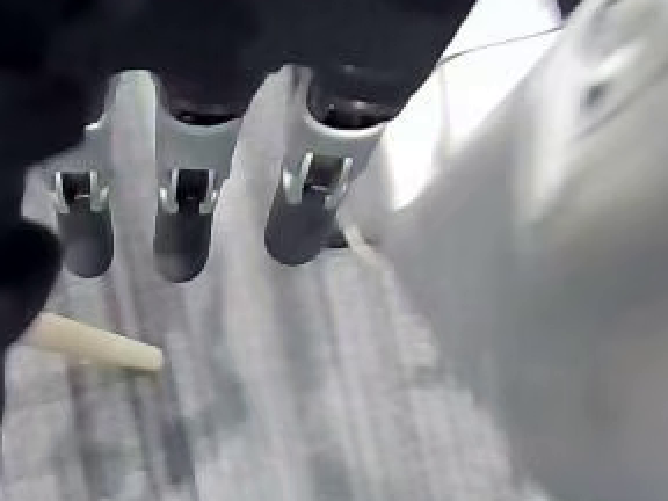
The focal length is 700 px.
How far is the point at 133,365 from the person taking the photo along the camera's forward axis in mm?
595

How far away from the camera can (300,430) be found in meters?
0.590

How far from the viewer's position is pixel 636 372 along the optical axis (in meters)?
0.129

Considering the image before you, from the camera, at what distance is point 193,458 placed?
59.5cm

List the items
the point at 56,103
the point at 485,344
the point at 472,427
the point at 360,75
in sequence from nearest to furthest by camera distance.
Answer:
the point at 56,103 → the point at 360,75 → the point at 485,344 → the point at 472,427

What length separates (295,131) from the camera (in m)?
0.149

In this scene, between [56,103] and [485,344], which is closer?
[56,103]

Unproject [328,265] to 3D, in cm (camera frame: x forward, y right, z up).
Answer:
(60.7, -0.6, -1.3)

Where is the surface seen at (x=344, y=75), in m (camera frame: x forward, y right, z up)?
(0.114, 0.001, 0.026)

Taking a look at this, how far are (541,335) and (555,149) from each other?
3.6 centimetres

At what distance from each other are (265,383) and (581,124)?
0.482m

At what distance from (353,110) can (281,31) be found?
4.6 cm

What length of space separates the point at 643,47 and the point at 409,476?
1.611ft

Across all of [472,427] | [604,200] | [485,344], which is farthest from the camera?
[472,427]

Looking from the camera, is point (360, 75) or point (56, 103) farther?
point (360, 75)

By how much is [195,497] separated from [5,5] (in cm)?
59.8

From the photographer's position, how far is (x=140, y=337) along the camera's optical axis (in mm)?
614

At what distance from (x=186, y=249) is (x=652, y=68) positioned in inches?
4.08

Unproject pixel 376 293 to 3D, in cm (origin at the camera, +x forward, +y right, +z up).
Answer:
(60.0, 3.4, -3.7)

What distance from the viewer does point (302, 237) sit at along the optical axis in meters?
0.179

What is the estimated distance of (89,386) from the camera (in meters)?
0.613

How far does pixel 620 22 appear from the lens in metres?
0.151

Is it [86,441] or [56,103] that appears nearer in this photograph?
[56,103]
